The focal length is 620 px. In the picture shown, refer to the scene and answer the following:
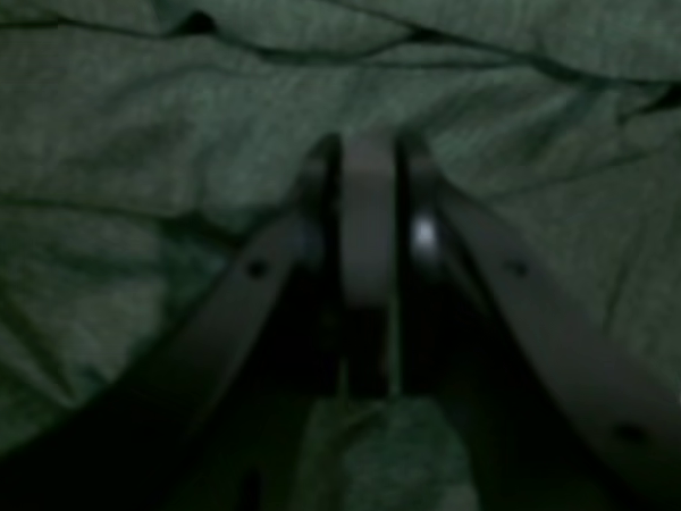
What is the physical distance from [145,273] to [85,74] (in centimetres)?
4.7

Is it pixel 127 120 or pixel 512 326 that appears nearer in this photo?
pixel 512 326

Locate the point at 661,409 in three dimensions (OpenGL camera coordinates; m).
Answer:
(0.032, -0.015, -0.059)

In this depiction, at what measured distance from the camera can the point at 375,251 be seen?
0.098 m

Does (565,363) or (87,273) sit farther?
(87,273)

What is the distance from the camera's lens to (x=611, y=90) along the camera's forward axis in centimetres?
14.4

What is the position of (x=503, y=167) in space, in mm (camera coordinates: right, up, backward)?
(41, 22, -152)

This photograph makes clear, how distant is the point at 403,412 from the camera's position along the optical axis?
17.3 cm

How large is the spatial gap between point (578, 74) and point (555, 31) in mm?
16

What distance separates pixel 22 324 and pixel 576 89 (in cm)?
14.0

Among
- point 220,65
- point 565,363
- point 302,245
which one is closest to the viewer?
point 565,363

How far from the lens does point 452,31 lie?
0.136 m

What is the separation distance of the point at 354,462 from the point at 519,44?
117 millimetres

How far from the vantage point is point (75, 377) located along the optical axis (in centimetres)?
15.2

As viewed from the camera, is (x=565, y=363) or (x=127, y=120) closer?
(x=565, y=363)

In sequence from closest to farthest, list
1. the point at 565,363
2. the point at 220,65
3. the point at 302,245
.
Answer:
the point at 565,363
the point at 302,245
the point at 220,65

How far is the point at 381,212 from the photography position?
0.099 meters

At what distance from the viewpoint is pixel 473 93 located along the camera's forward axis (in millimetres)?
147

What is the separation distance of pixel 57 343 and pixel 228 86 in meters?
0.070

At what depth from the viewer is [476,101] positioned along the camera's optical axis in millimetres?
148

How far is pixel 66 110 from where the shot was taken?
14.9 cm

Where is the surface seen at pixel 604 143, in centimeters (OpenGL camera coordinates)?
(6.7, 2.8, -15.0)
